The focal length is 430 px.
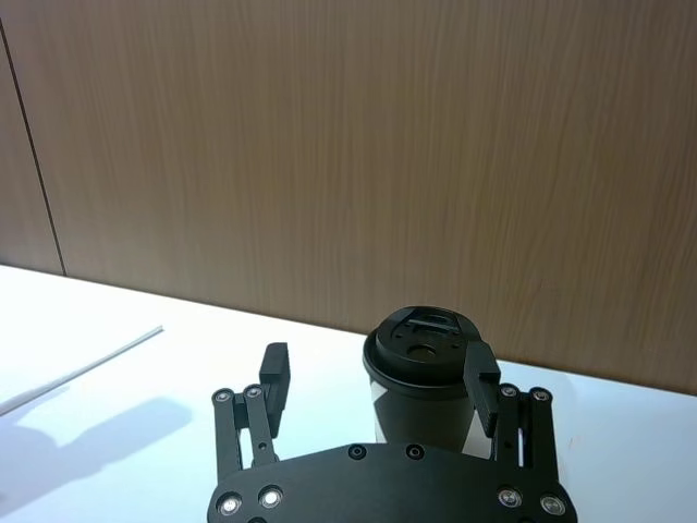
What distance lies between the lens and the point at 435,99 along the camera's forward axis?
384mm

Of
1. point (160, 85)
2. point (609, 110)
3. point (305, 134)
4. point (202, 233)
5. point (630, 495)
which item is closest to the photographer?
point (630, 495)

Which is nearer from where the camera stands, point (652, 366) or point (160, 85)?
point (652, 366)

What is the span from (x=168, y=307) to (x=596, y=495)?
0.490 m

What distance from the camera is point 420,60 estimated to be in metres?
0.375

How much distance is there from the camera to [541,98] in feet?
1.171

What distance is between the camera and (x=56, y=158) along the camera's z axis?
0.551 meters

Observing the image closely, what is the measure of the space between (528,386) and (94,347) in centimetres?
46.2

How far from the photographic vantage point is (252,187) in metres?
0.476

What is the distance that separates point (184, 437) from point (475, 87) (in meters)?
0.386

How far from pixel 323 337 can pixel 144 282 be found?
274 mm

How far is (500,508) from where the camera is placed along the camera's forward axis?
0.336 feet

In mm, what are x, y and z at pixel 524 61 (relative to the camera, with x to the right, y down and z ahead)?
(144, -166, 351)

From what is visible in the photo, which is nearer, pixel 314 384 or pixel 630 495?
pixel 630 495

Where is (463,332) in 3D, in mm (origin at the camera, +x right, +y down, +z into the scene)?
(78, 49, 295)

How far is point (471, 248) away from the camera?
42.4 cm

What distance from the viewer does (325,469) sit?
4.46 inches

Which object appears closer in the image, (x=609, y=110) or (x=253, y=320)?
(x=609, y=110)

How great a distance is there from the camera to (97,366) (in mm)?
438

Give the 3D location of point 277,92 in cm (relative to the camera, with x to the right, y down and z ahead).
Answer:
(-7.3, -17.0, 42.7)

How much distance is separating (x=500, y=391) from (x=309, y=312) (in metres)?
0.376

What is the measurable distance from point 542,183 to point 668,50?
0.127 metres

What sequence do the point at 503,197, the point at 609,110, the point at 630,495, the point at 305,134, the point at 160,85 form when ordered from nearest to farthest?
the point at 630,495
the point at 609,110
the point at 503,197
the point at 305,134
the point at 160,85
